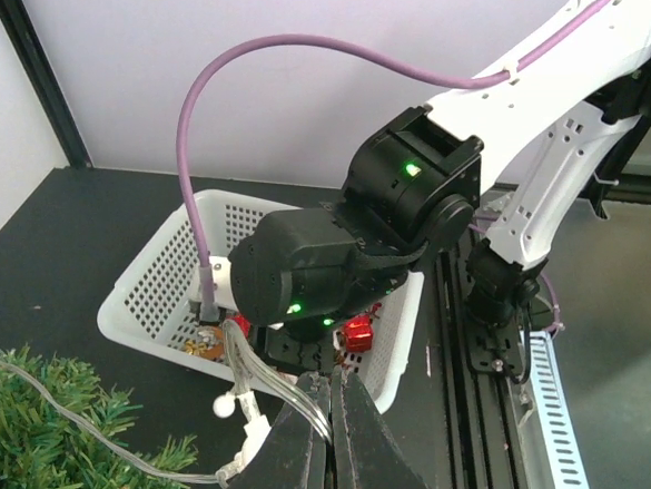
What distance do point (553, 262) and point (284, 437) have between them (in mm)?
756

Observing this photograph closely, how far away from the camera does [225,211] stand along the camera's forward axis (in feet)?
2.150

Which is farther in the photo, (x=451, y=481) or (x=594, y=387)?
(x=594, y=387)

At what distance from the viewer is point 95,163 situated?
91.8cm

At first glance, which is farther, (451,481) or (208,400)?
(208,400)

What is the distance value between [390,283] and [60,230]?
0.650 m

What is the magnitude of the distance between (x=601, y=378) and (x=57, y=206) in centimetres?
90.0

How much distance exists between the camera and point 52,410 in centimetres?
26.0

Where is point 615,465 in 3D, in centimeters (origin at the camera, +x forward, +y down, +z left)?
(50.2, 25.8, -34.0)

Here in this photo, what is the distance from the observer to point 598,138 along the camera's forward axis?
1.300 ft

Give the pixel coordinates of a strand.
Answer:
(267,377)

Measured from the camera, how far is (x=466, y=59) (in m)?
0.686

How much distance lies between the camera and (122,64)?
0.751m

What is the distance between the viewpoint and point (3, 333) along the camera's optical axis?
1.950ft

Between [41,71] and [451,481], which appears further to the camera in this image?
[41,71]

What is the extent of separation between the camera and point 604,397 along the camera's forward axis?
0.559m

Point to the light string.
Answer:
(226, 404)

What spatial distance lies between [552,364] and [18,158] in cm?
90.8

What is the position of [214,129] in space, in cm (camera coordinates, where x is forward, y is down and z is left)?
(83.0, -21.8, 21.1)
